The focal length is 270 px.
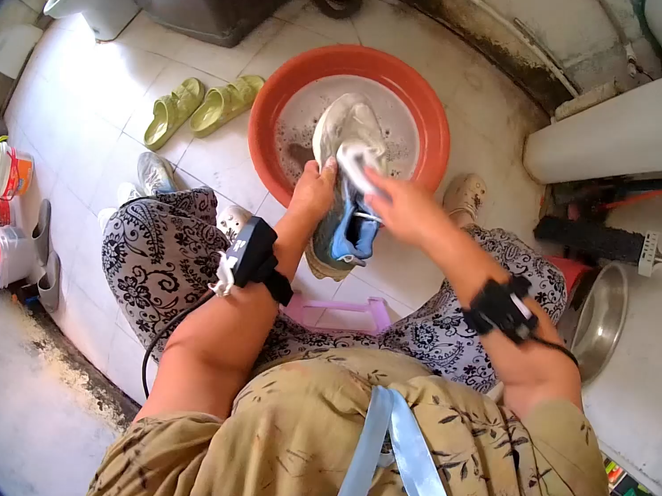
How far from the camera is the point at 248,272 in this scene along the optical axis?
0.259m

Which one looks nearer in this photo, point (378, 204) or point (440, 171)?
point (378, 204)

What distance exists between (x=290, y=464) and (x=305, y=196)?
299 millimetres

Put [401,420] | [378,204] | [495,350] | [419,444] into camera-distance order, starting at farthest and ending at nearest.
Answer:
[378,204]
[495,350]
[401,420]
[419,444]

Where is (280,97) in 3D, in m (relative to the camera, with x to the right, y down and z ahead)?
(-0.124, -0.361, 0.578)

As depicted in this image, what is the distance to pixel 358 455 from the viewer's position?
0.143m

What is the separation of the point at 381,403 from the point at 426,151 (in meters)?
0.606

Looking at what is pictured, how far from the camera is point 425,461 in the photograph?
141mm

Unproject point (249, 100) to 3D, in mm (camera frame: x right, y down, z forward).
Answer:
(-230, -410, 656)

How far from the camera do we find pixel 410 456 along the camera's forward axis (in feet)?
0.483

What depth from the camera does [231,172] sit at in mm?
712

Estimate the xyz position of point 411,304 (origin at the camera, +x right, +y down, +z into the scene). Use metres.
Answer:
(0.237, 0.166, 0.769)

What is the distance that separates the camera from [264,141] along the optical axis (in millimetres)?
588

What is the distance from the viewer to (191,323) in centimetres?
23.5

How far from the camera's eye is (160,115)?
64.5 cm

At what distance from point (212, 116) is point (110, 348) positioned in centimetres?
83.6

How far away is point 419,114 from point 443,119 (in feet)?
0.225

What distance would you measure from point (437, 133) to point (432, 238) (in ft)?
1.434

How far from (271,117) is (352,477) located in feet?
2.190

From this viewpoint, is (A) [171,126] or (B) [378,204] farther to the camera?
(A) [171,126]

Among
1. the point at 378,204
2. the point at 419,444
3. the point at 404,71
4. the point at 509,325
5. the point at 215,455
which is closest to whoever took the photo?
the point at 215,455

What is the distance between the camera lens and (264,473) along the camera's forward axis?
11.8cm

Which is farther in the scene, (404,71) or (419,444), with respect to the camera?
(404,71)
